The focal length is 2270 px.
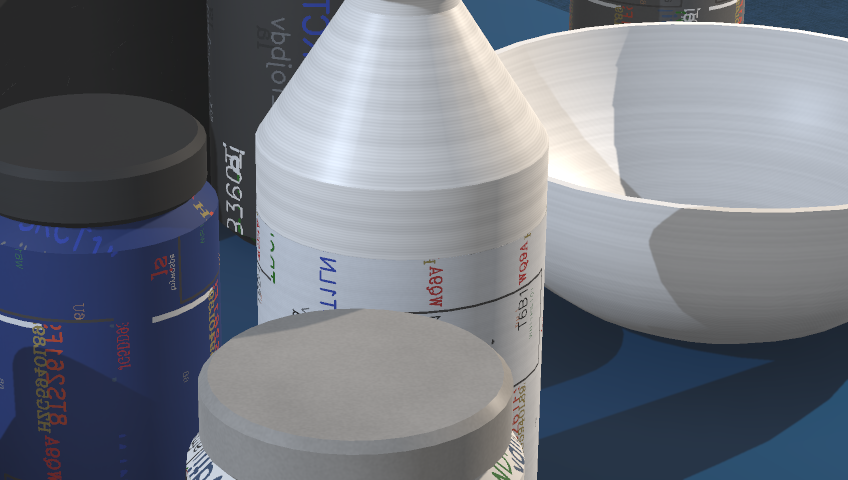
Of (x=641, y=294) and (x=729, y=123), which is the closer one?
(x=641, y=294)

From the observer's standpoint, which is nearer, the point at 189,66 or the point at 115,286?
the point at 115,286

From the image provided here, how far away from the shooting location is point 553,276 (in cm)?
67.8

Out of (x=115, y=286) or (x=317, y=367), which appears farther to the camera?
(x=115, y=286)

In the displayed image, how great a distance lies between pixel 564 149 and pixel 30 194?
0.26 metres

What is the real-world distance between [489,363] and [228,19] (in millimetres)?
292

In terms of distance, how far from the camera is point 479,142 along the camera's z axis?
0.51m

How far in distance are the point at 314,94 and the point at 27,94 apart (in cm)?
23.2

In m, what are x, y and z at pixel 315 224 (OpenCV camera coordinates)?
(-0.024, -0.003, 0.511)

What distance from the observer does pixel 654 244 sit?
0.64 m

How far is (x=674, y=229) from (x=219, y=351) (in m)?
0.20

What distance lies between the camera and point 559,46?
777mm

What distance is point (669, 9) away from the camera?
829 mm

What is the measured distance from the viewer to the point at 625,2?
0.83m

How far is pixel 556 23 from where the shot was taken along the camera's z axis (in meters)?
1.00

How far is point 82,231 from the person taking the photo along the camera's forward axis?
1.844 feet

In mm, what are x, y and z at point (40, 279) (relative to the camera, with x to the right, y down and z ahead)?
(-95, 10, 564)
